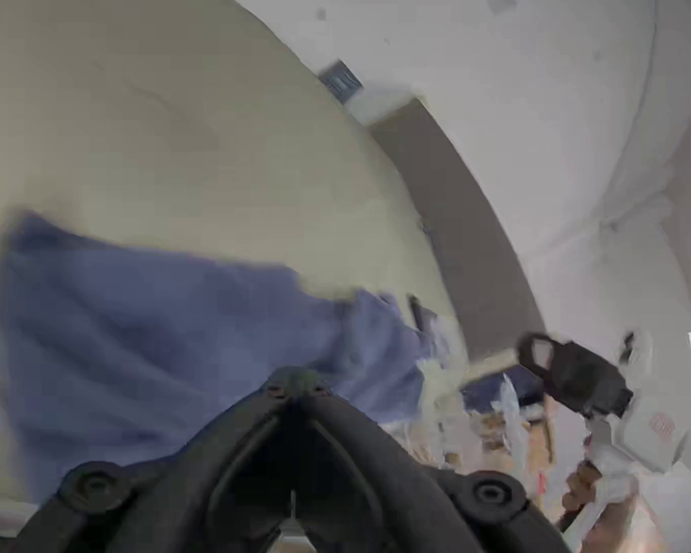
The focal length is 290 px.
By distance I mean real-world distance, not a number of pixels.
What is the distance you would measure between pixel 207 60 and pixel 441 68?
125.5 cm

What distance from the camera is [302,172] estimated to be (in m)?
0.424

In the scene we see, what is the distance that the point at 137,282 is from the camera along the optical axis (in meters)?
0.147

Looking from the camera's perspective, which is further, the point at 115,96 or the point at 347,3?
the point at 347,3

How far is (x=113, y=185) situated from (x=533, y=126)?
2.294m

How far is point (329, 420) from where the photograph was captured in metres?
0.080

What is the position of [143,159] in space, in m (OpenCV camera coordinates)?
(-0.159, -0.092, 0.177)

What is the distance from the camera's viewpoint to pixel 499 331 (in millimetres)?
847

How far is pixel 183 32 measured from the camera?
0.274 meters

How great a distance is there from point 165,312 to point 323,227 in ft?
0.941

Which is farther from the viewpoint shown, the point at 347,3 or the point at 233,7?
the point at 347,3

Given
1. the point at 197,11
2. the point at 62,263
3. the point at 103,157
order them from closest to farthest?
1. the point at 62,263
2. the point at 103,157
3. the point at 197,11

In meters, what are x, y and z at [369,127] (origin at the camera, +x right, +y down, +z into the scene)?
(0.137, -0.739, 1.315)

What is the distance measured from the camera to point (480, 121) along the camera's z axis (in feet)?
4.868

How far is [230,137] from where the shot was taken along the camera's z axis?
29.1 centimetres

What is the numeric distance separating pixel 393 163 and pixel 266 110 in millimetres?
874

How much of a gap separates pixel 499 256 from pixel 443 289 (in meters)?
0.227

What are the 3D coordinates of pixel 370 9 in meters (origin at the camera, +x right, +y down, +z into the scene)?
(0.144, -1.017, 0.792)

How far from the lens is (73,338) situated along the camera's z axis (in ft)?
0.342

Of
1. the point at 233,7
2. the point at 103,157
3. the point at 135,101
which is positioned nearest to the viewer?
the point at 103,157

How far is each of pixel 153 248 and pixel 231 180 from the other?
131 mm

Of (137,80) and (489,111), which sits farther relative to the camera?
(489,111)

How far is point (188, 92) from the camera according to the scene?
248 mm
